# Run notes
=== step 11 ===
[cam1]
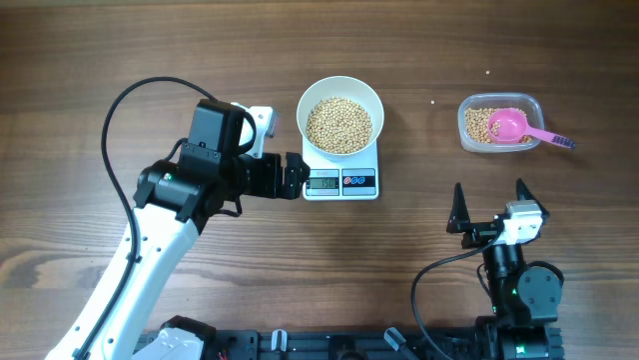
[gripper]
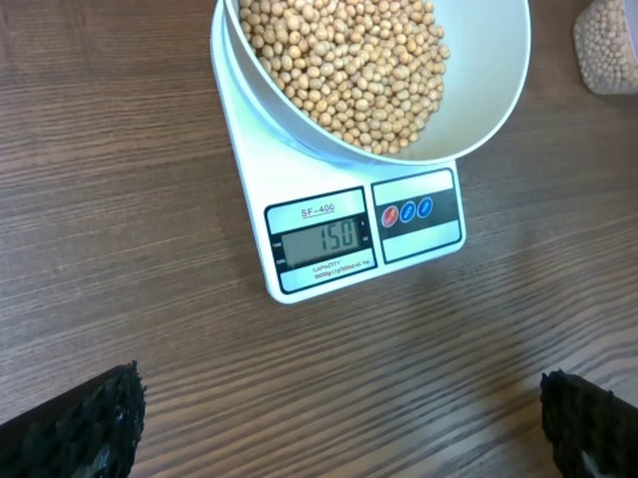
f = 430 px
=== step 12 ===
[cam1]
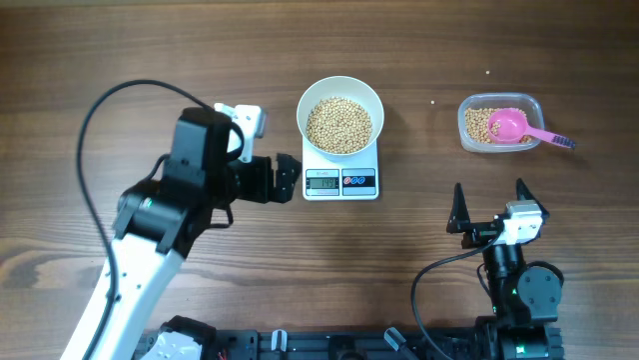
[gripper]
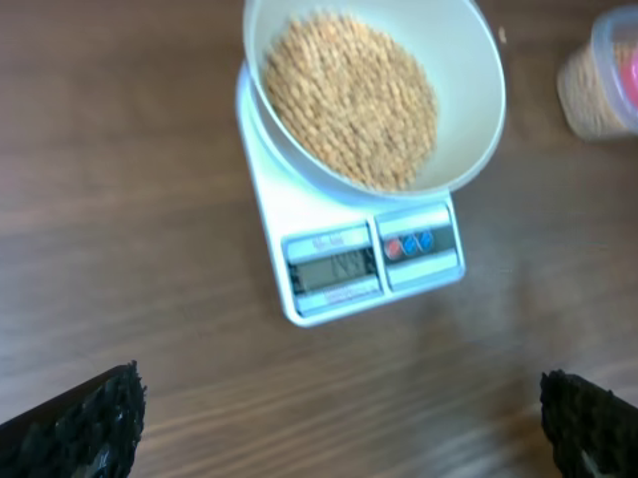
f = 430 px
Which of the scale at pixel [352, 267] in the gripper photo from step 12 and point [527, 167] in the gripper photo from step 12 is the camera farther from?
point [527, 167] in the gripper photo from step 12
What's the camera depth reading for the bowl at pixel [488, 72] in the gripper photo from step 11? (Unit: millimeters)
245
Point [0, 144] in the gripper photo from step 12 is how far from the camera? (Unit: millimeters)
280
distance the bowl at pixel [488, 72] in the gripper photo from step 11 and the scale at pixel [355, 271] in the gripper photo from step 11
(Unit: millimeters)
145
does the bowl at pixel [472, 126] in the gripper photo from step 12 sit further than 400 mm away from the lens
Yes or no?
No
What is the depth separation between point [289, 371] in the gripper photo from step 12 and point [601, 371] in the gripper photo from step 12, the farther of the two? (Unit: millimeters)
80
